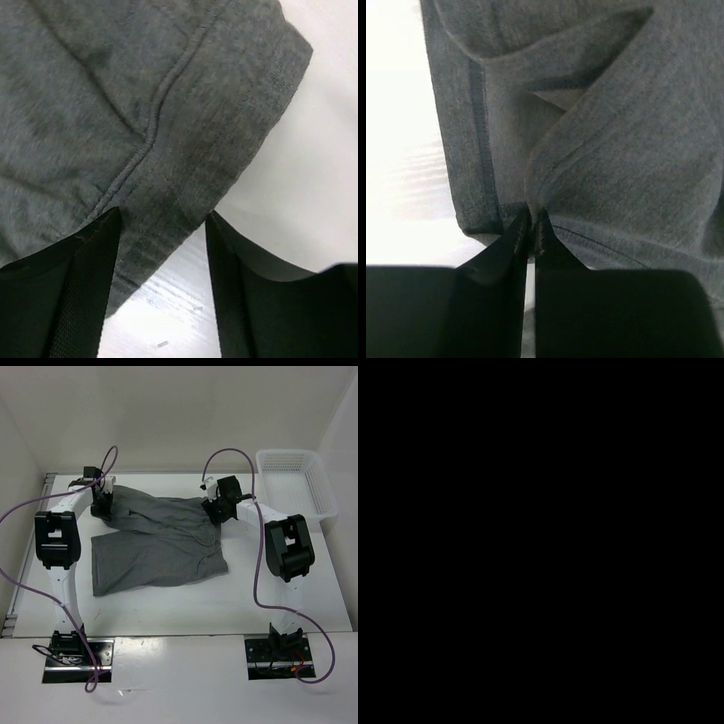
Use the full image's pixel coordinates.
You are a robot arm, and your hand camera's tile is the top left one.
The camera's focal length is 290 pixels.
Operator: Follow the gripper's pointing line: does it get within 4 cm of the shorts at <41, 112>?
A) No B) Yes
Robot: A) No
Operator: Quick check: fingertips to the shorts at <41, 112>, along the approach axis, how far?
A) 4.0 cm B) 8.4 cm
Robot: A) 4.0 cm
